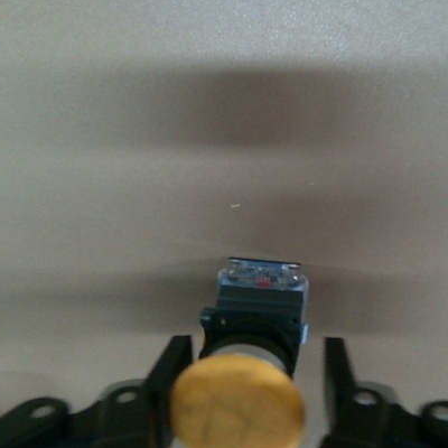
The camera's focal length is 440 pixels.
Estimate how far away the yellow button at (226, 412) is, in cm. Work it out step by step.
Actual size ≈ 3.8 cm
Edges: (170, 412), (305, 412)
Size in pixels = 305 - 170 = 135 px
Depth = focal length * actual size / size in pixels = 440 * 3.8 / 135 = 12.4 cm
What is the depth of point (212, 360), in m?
0.12
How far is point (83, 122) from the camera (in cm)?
17.3
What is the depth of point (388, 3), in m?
0.16
